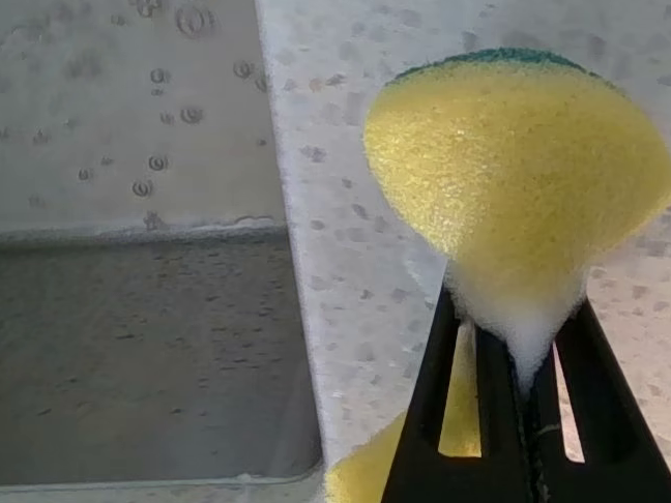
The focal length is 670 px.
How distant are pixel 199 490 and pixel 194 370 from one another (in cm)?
6.4

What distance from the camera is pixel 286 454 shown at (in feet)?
0.617

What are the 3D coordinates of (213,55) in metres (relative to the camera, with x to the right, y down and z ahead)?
(-0.055, -0.091, 0.328)

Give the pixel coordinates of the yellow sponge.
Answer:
(519, 170)

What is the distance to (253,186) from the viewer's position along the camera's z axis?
0.346 meters

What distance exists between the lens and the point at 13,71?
34.5cm

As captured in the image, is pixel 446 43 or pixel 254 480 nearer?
pixel 446 43

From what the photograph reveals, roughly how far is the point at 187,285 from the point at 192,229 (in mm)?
55

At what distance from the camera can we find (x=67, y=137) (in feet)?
1.151

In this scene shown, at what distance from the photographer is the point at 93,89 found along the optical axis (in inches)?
13.46

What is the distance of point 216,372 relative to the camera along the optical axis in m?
0.238

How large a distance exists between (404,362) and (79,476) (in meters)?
0.107

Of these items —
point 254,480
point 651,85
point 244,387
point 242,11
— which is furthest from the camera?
point 242,11

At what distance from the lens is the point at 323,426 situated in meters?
0.159

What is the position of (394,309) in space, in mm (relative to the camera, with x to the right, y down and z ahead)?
(13, 13, 146)

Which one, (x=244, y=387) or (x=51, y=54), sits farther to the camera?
(x=51, y=54)

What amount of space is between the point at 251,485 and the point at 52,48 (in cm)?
24.7

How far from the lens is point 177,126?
0.342m
